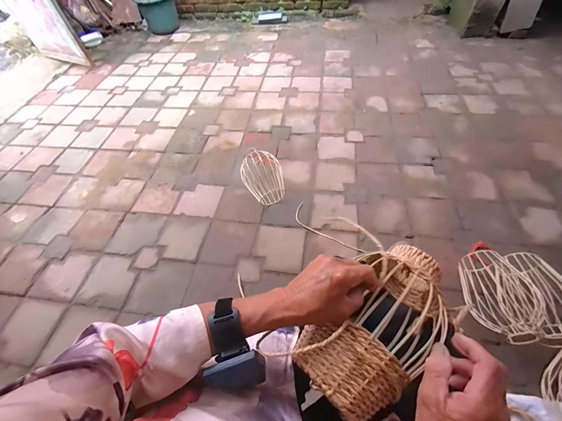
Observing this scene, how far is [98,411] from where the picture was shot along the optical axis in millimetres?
214

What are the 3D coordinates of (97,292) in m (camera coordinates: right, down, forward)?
(-0.676, 0.303, 0.950)

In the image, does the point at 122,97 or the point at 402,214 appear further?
the point at 122,97

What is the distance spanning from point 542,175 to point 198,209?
160.6 cm

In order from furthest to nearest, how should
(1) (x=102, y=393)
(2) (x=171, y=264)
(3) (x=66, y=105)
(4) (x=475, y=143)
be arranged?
(3) (x=66, y=105) > (4) (x=475, y=143) > (2) (x=171, y=264) > (1) (x=102, y=393)

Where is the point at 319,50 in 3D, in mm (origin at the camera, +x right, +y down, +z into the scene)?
(305, -1284, 2066)

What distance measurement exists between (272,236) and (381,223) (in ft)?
1.458

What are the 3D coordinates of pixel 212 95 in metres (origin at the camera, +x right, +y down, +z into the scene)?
(-0.466, -0.787, 1.758)

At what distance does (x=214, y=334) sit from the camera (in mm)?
305

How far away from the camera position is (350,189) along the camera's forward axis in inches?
46.85

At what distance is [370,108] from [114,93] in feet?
5.930

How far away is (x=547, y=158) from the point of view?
123.3 cm

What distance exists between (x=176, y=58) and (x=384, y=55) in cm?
168.5

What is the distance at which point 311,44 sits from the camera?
2145 mm

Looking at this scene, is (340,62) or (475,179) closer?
(475,179)

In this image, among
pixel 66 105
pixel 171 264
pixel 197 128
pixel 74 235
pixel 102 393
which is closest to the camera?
pixel 102 393

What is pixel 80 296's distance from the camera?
944 millimetres

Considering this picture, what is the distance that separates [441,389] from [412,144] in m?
1.306

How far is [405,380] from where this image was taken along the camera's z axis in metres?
0.328

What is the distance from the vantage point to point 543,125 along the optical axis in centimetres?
134.2

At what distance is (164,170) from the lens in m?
1.356

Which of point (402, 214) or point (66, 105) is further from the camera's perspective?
point (66, 105)

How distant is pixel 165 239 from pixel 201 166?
0.452 meters
